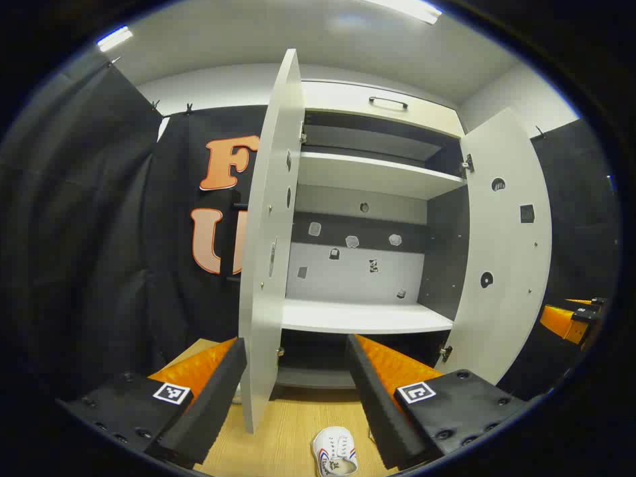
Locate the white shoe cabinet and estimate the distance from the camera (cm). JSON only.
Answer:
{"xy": [366, 316], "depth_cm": 59.3}

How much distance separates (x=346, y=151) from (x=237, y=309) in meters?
0.908

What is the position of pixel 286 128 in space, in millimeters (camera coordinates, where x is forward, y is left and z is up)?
(285, 44, 191)

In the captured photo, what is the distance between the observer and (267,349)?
1.007ft

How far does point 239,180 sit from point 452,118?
0.925m

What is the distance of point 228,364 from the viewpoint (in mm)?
101

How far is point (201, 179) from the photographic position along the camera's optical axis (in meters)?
0.846

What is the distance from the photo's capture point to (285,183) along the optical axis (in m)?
0.328

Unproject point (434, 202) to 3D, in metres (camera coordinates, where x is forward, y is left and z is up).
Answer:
(0.771, -0.478, 0.165)

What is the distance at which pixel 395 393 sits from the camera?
6.7 cm

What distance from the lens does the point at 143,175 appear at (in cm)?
69.4

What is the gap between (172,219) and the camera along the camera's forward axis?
82.6 centimetres

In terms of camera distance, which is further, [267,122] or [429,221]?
[429,221]

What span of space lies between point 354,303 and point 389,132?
2.315ft

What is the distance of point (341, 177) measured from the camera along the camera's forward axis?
0.711m

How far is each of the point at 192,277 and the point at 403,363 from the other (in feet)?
3.161

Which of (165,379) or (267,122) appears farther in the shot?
(267,122)

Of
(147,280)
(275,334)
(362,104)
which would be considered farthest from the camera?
(147,280)
